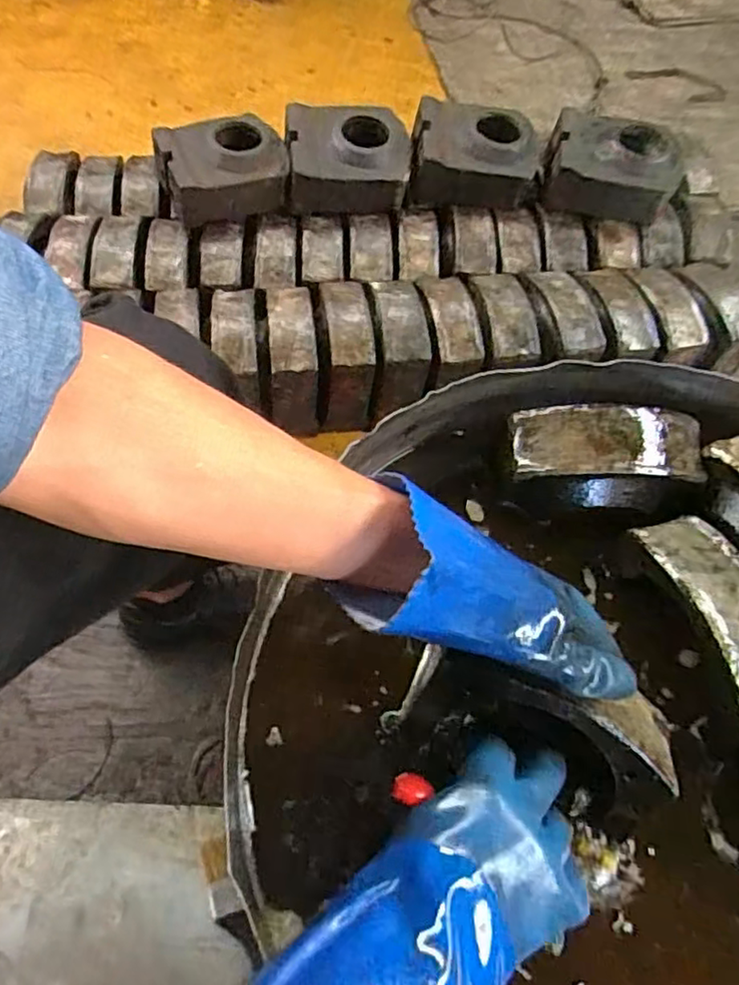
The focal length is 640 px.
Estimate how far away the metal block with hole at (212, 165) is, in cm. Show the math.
Opposite edges: (158, 171), (289, 171)
True span ≈ 20.0 cm
Span in the image = 289 − 158 = 131 px
Depth = focal length × true span ÷ span in the image = 640 × 20.0 ÷ 131 = 97.7 cm
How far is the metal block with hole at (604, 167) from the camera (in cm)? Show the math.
Opposite edges: (546, 156), (681, 182)
True span ≈ 21.2 cm
Span in the image = √((681 − 546)² + (182 − 156)²) = 137 px
Depth = focal length × true span ÷ span in the image = 640 × 21.2 ÷ 137 = 99.0 cm
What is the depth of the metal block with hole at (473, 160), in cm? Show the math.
Opposite edges: (412, 157), (540, 157)
True span ≈ 20.0 cm
Span in the image = 540 − 412 = 128 px
Depth = focal length × true span ÷ span in the image = 640 × 20.0 ÷ 128 = 100.0 cm
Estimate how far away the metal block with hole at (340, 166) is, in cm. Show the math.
Opposite edges: (289, 160), (410, 160)
True span ≈ 18.8 cm
Span in the image = 410 − 289 = 121 px
Depth = focal length × true span ÷ span in the image = 640 × 18.8 ÷ 121 = 99.4 cm
